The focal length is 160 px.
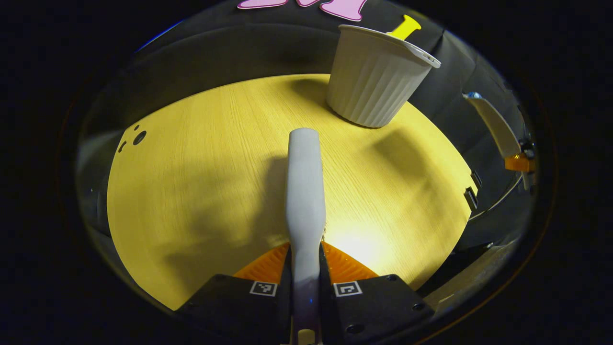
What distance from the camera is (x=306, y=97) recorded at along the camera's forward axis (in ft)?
1.085

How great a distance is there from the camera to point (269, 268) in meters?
0.087

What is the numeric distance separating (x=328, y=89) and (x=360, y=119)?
113 mm

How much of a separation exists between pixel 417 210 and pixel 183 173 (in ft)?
1.413

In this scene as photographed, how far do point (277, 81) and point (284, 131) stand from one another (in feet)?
0.790

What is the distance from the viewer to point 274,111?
11.26 inches

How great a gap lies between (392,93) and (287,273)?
0.328 meters

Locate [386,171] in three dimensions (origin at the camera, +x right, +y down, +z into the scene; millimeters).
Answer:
(155, -10, 262)

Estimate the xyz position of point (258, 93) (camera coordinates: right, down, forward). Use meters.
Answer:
(-0.114, -0.232, 0.314)

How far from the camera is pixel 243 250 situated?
168 mm

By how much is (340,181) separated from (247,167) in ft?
0.477

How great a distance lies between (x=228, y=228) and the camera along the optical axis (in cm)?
17.7

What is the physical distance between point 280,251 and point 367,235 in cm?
14.7

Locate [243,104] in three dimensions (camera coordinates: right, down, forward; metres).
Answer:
(-0.136, -0.180, 0.286)

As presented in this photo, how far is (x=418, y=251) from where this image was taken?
0.635ft

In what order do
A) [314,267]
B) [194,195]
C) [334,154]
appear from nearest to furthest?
[314,267] → [194,195] → [334,154]

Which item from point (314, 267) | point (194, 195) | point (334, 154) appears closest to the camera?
point (314, 267)

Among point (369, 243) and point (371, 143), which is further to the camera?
point (371, 143)

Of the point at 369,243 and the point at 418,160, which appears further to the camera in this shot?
the point at 418,160

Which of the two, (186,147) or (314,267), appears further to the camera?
(186,147)

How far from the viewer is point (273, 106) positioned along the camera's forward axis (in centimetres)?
29.5

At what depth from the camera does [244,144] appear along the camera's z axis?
237mm

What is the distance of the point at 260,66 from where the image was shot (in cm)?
30.2
